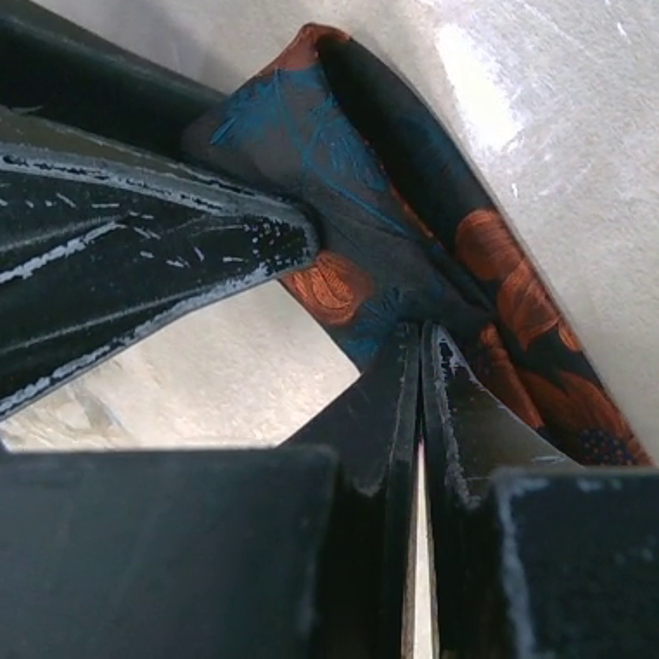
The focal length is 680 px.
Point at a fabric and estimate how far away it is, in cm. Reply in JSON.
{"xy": [322, 130], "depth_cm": 12.9}
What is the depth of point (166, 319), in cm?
13.0
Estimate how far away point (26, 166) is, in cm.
10.4
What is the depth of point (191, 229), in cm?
12.2
